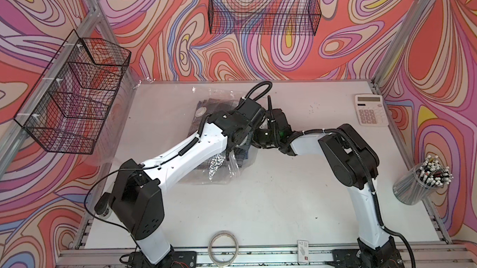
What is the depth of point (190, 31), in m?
1.063
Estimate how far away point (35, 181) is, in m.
0.693
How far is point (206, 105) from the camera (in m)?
1.069
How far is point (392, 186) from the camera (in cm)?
90.0
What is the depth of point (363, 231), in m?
0.655
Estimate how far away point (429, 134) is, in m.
0.920
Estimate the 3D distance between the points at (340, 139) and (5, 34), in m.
0.844
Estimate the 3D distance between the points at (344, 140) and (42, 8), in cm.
90.2
